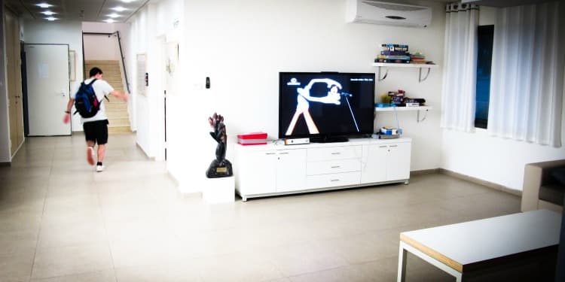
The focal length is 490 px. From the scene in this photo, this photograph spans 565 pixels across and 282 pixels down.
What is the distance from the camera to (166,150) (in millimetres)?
7945

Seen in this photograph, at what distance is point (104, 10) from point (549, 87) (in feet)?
22.2

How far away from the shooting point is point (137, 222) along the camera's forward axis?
4707 millimetres

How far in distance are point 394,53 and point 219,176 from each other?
2.85 m

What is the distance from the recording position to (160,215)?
496 centimetres

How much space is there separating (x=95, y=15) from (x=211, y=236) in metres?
6.23

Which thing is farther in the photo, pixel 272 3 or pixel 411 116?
pixel 411 116

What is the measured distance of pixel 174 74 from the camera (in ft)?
19.9

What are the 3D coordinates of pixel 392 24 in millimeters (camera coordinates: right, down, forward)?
(1447, -1542, 6422)

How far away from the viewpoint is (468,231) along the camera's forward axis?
3260 millimetres

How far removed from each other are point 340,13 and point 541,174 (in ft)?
9.77

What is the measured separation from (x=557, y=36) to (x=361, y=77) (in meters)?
2.21

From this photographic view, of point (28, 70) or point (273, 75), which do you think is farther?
point (28, 70)

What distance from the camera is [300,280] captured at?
3.46 metres

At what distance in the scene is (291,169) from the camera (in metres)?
5.63

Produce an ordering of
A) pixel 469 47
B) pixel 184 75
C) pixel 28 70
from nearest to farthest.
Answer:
1. pixel 184 75
2. pixel 469 47
3. pixel 28 70

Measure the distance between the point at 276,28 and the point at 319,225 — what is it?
2446mm

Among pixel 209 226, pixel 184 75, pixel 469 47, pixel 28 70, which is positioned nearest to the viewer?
pixel 209 226

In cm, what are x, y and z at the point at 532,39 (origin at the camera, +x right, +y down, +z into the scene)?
(290, -118, 562)

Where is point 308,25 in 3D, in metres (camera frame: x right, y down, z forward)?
(0.32, -1.42, 5.97)

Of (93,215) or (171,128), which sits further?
(171,128)

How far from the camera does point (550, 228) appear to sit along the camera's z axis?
11.2ft

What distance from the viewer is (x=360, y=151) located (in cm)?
600
